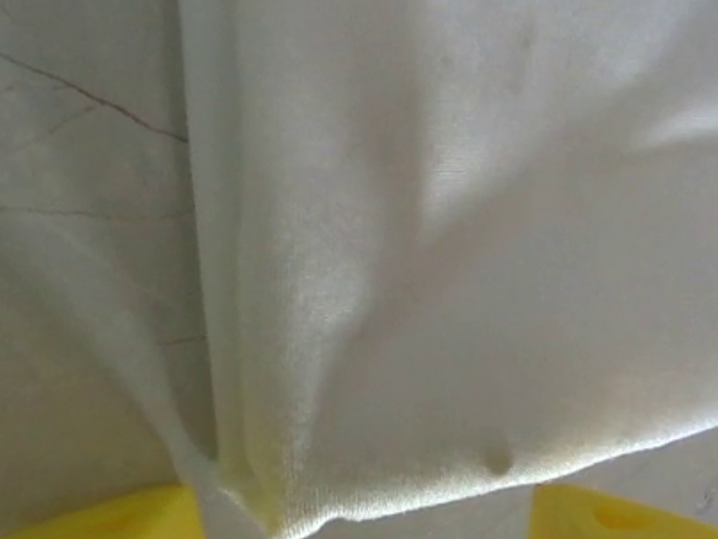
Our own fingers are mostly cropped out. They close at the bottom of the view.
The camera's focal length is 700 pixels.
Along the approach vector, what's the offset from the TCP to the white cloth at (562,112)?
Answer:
2.6 cm.
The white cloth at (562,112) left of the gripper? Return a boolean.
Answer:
False
